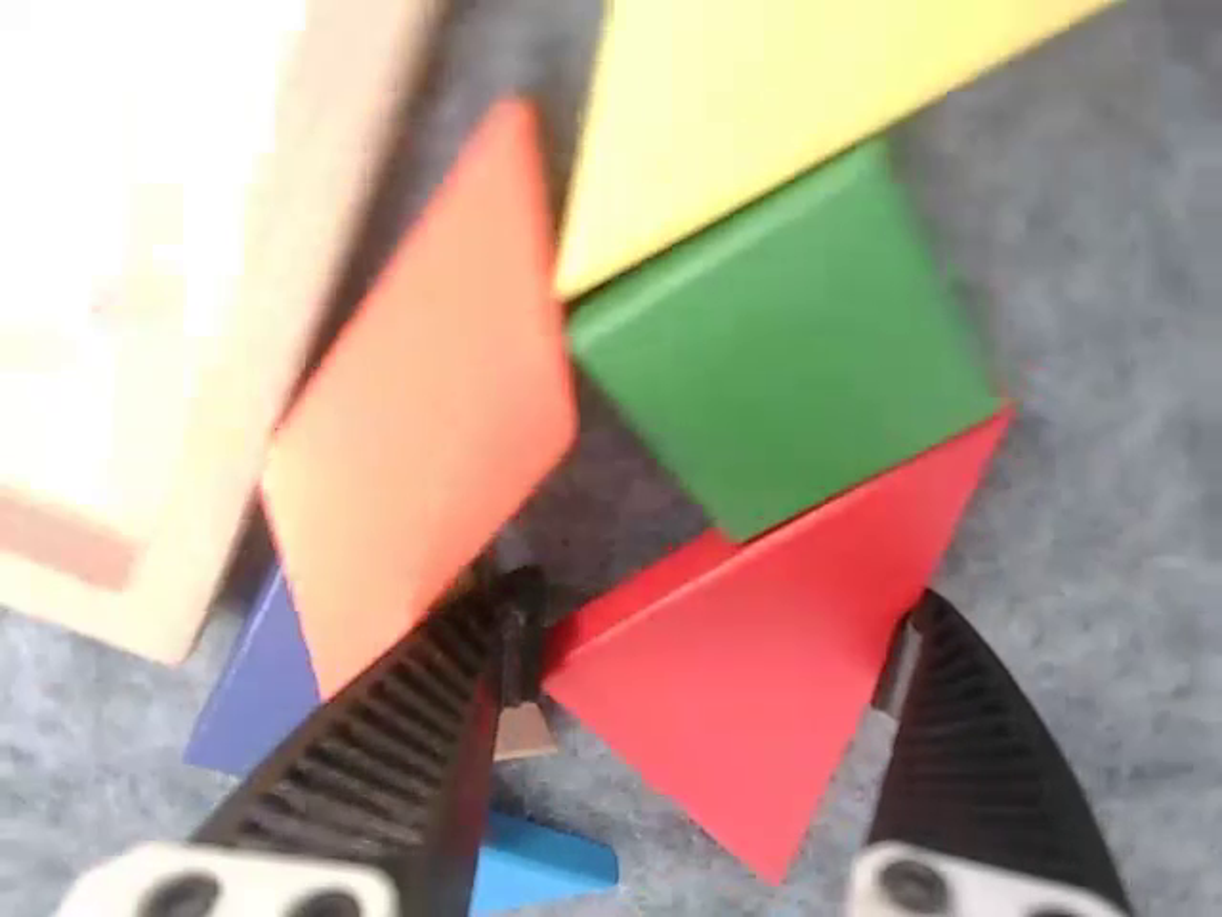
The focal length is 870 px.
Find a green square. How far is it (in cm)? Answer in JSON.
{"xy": [781, 363], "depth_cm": 8.8}
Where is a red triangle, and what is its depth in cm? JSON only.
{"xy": [766, 700], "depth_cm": 11.7}
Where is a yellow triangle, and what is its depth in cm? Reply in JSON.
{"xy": [802, 98], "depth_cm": 7.4}
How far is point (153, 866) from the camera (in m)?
0.072
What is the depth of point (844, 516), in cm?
9.9
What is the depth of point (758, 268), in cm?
8.2
